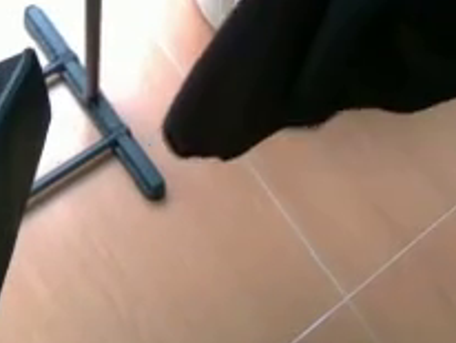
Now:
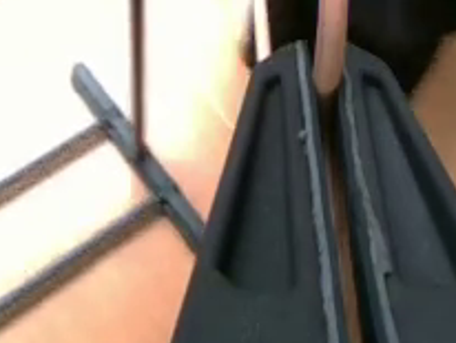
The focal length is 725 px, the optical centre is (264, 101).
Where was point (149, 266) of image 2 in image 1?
[98, 207]
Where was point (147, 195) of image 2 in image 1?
[99, 138]
